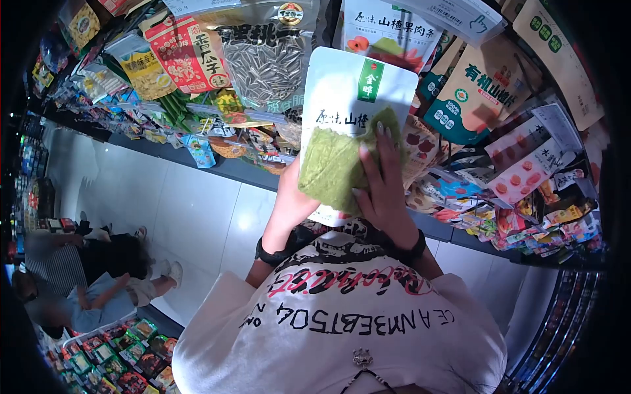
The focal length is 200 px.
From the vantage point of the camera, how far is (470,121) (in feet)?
0.828

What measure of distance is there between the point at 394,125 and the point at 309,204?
152 millimetres

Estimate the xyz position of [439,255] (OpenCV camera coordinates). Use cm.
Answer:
(107.0, 47.6, 132.9)

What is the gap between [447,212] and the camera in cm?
75.7

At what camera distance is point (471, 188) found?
48.3cm

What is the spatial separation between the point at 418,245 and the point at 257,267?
0.919ft

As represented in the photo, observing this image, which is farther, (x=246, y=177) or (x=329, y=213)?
(x=246, y=177)

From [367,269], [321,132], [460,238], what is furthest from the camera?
[460,238]

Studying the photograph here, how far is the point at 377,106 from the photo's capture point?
0.730 feet

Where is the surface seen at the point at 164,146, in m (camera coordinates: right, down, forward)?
(-1.147, -0.398, 1.306)

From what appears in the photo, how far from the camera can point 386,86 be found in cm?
20.6

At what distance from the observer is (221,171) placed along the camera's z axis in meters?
1.276

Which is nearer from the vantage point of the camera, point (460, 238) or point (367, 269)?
point (367, 269)

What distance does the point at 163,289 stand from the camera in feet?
3.838

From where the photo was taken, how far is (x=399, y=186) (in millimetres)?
269

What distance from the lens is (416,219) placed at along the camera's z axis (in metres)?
1.067

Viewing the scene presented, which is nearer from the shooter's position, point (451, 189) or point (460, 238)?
point (451, 189)

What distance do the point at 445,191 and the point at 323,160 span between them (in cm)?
55.1

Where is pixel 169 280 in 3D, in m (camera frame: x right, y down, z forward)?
(-1.080, 0.663, 1.228)

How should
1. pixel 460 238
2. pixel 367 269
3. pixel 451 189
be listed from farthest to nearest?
pixel 460 238 → pixel 451 189 → pixel 367 269

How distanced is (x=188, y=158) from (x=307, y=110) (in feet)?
4.360

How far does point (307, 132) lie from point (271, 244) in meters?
0.173

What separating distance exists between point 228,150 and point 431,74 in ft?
2.727
